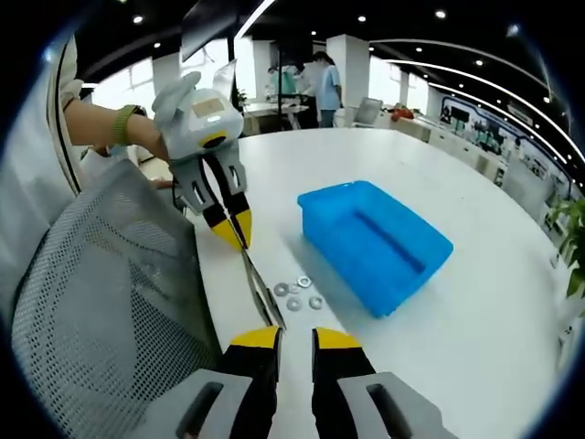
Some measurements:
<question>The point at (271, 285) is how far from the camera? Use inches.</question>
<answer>7.8</answer>
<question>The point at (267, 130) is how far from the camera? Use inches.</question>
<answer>90.4</answer>
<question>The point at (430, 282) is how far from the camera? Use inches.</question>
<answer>7.6</answer>
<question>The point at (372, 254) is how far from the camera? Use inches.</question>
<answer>8.9</answer>
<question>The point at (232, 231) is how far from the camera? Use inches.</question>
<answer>8.5</answer>
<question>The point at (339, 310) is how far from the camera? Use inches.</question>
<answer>6.9</answer>
